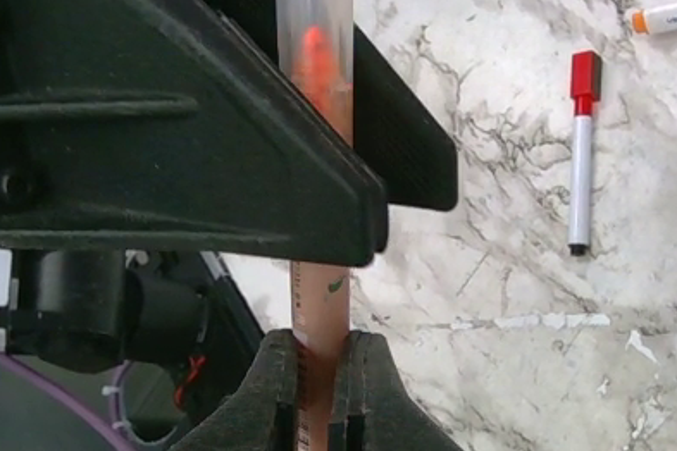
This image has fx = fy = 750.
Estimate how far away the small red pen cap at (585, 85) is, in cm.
38.7
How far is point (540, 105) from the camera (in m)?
0.405
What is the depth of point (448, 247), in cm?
42.4
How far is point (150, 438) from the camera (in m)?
0.563
